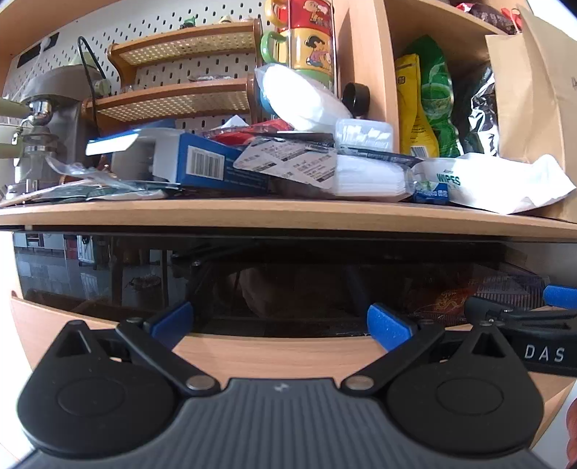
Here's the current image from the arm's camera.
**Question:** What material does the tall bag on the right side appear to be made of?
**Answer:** Paper

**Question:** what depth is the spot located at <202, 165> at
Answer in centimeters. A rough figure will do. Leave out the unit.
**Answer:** 15

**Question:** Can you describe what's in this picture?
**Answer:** A black gripper with blue tips is in front of a dark glossy appliance set in a wooden unit, beneath a cluttered shelf of packages, bags and containers, with a mixer at the left and a pegboard behind.

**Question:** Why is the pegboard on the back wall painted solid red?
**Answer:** It's white, not red.

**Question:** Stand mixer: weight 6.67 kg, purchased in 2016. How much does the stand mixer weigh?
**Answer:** 6.67 kg

